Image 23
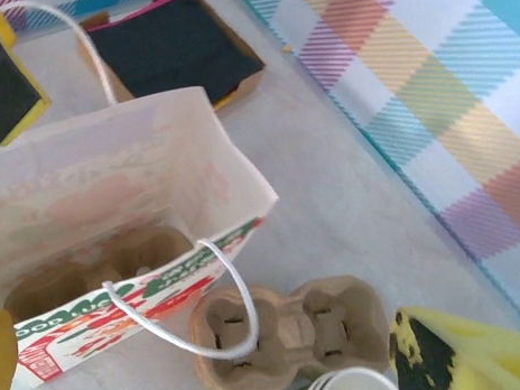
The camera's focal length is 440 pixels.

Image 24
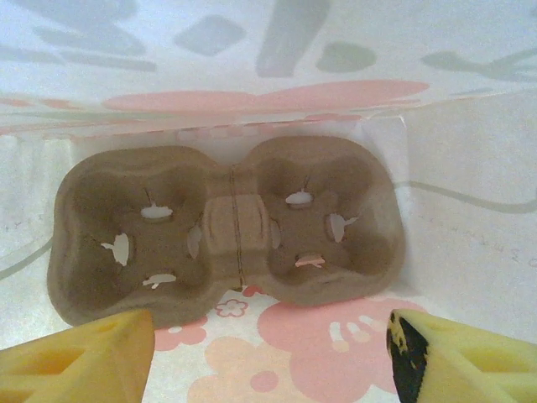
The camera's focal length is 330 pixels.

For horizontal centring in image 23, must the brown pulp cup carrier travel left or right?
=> right
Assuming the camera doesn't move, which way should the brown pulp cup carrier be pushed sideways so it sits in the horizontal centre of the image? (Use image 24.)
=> right
